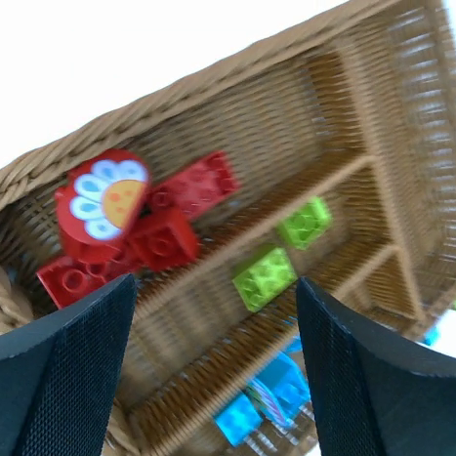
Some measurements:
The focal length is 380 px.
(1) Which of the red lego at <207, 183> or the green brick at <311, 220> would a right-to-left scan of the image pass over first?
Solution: the green brick
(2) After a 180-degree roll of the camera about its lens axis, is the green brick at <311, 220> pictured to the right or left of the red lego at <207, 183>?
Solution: left
